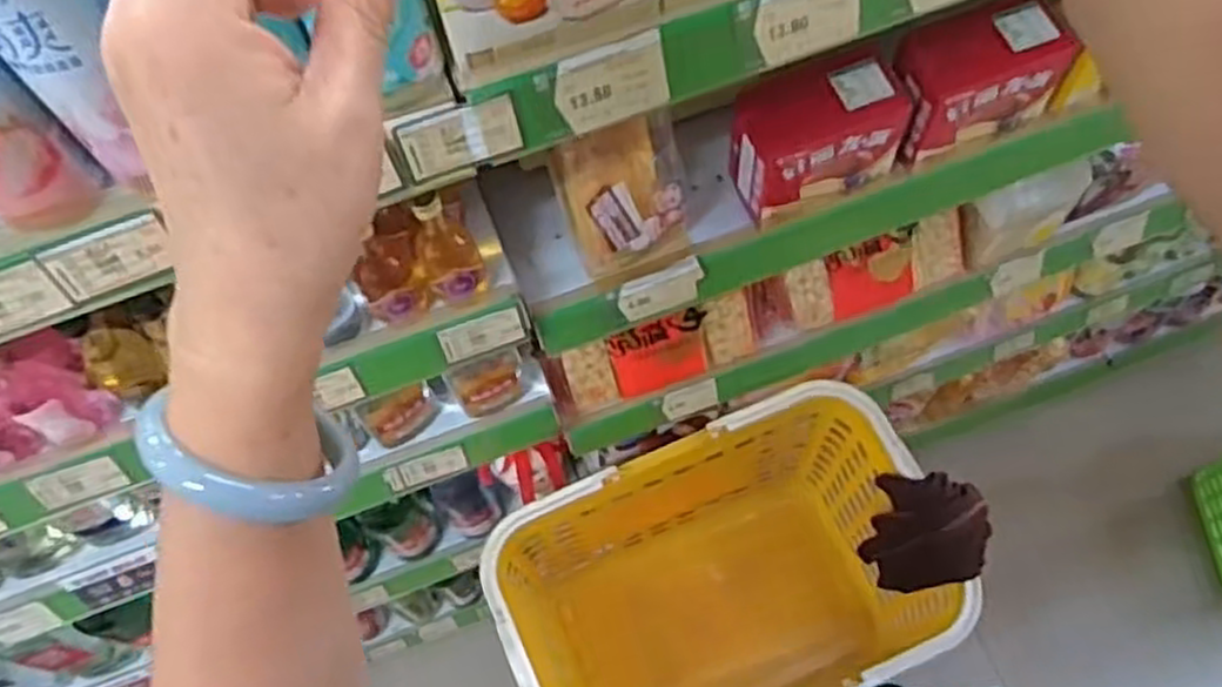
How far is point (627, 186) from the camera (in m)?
0.62
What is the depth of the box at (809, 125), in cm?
64.5
